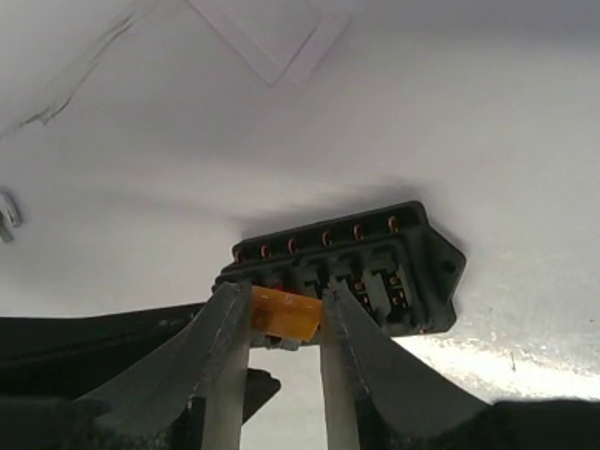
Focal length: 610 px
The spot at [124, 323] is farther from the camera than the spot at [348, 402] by 0.070 m.
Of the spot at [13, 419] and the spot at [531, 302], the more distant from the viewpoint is the spot at [531, 302].
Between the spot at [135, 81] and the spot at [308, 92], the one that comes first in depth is the spot at [308, 92].
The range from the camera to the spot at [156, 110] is 0.296 m.
